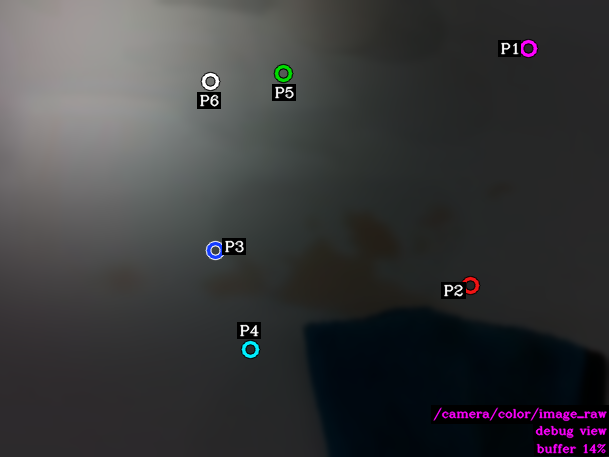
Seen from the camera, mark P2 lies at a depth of 23 centimeters.
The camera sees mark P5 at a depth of 27 centimeters.
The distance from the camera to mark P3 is 22 centimeters.
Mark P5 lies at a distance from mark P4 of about 14 centimeters.
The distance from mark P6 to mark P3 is 9 centimeters.
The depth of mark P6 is 26 centimeters.
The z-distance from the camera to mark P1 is 32 centimeters.
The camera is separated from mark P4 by 20 centimeters.
